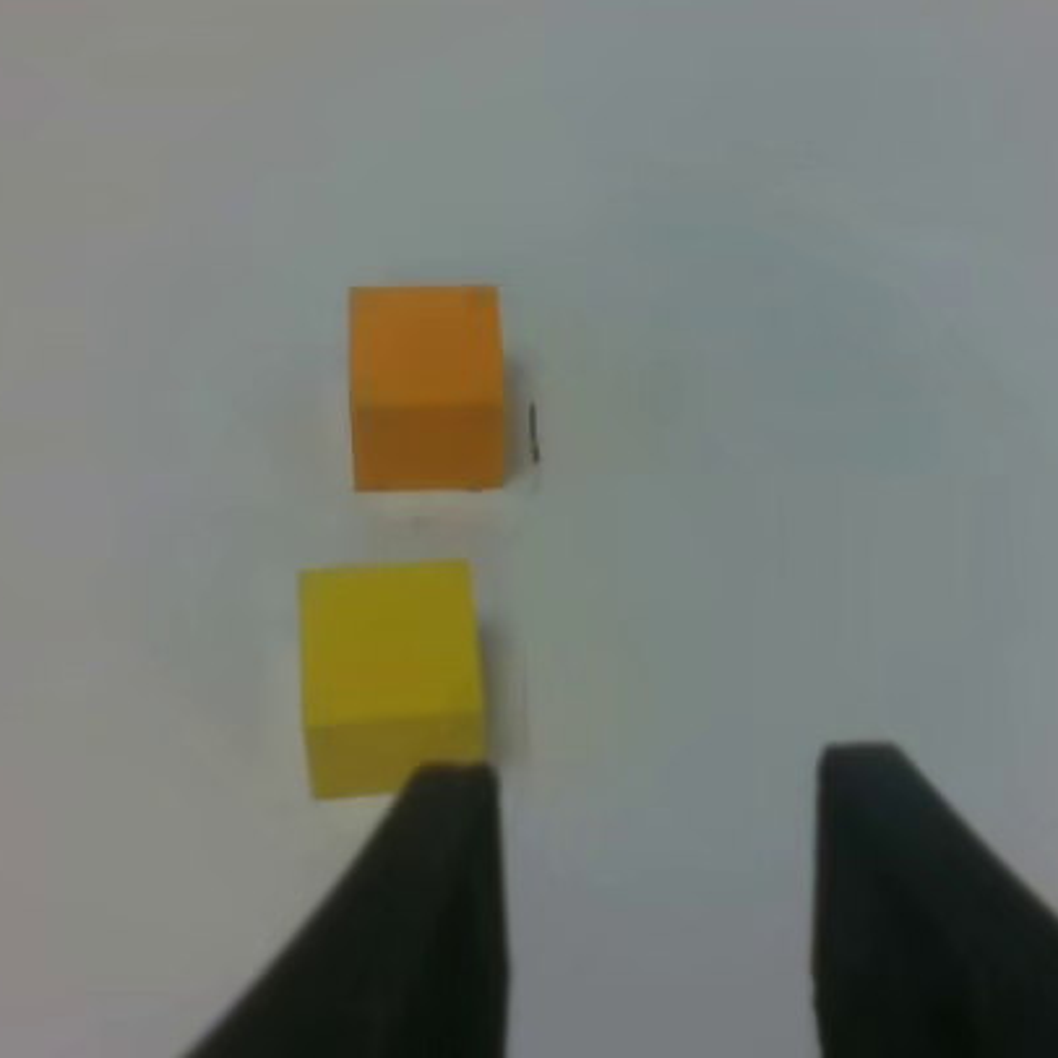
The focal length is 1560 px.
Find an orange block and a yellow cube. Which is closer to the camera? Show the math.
Orange block: pixel (426, 355), depth ~ 40.1 cm
Yellow cube: pixel (392, 665), depth ~ 34.9 cm
Compare the depths: 34.9 < 40.1
Closer to the camera: yellow cube
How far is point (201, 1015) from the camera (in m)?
0.33
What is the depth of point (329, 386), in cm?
44.0
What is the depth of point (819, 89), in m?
0.54
